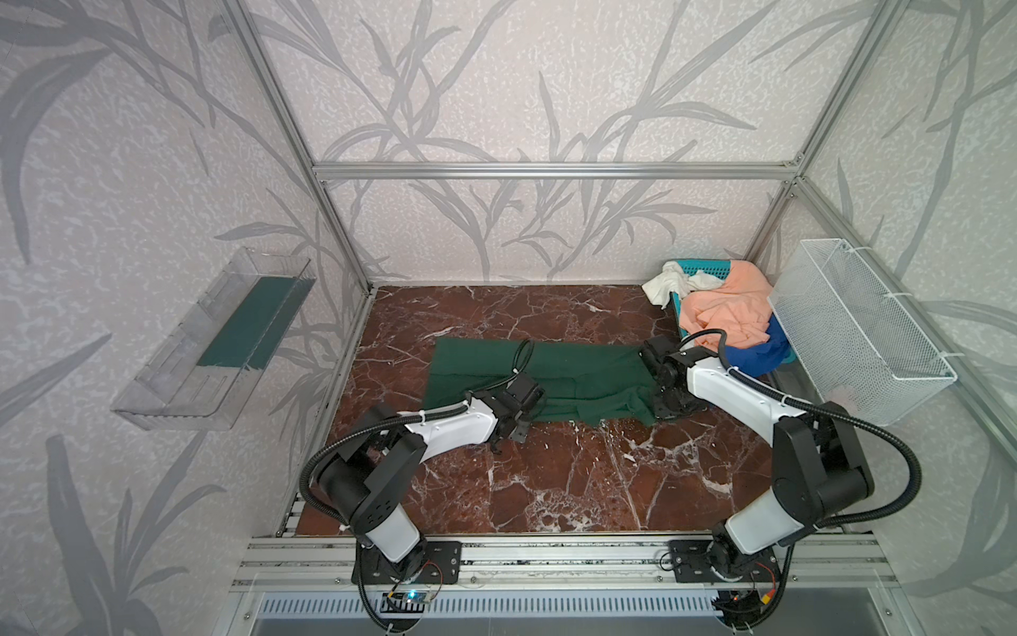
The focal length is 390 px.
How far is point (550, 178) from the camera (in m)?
1.01
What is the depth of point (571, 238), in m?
1.17
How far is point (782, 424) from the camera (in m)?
0.47
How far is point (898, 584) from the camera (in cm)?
73.3
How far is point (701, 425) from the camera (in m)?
0.94
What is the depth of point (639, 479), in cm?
85.8
